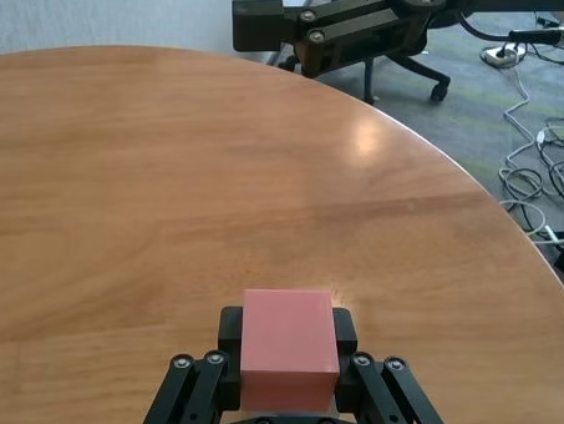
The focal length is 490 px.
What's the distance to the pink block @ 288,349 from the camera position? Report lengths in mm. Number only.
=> 149
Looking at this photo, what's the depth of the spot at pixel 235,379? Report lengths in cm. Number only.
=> 14.4
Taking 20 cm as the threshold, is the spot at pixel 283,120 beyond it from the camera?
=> Yes
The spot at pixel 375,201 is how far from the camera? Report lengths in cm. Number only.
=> 34.2
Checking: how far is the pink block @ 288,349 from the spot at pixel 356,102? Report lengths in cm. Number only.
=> 31.3
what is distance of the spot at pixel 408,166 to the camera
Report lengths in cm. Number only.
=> 37.2
